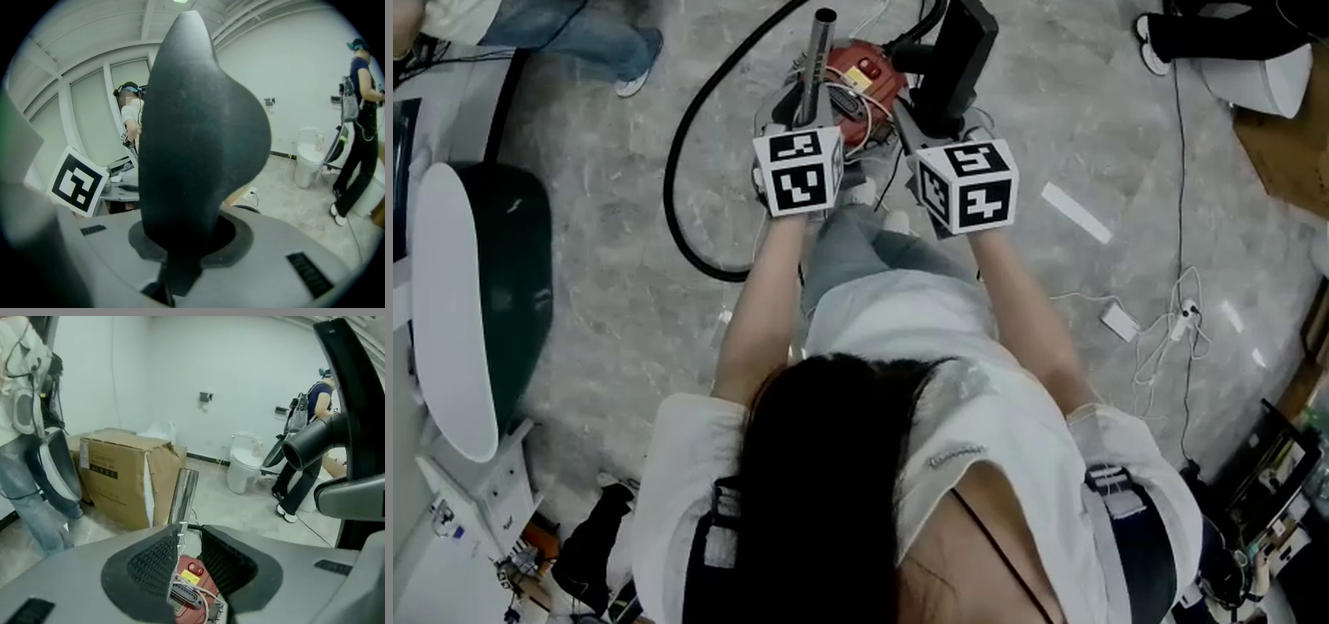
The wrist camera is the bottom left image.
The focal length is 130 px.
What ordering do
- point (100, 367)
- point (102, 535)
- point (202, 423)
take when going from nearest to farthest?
1. point (102, 535)
2. point (100, 367)
3. point (202, 423)

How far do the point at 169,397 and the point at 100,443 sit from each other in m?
1.626

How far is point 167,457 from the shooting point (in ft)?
2.861

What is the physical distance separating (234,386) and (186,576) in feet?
6.794

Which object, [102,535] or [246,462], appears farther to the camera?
[246,462]

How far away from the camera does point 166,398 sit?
191.8cm

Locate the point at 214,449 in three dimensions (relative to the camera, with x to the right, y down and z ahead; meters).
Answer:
(0.357, -0.333, 2.110)

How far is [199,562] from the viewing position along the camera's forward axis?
1.389ft

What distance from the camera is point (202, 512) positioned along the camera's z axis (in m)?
1.190

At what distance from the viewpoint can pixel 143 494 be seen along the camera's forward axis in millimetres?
672

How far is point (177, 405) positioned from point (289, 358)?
183.6 cm

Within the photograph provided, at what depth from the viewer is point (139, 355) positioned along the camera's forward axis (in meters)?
1.469

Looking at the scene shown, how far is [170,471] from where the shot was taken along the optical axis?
0.904 m

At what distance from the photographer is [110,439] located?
2.229 feet

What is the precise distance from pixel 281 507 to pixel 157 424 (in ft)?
6.497

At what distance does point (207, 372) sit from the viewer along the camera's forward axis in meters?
1.605

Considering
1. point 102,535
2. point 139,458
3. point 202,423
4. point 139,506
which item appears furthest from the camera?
point 202,423

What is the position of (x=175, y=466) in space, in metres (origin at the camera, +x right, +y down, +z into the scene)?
(-0.136, -0.030, 1.017)

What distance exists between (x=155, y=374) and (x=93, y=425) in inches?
50.77

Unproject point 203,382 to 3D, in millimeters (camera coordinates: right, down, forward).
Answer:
(171, -1280, 1686)

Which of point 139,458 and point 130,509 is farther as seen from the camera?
point 130,509

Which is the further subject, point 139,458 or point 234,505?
point 234,505

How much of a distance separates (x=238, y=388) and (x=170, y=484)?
1.647 meters
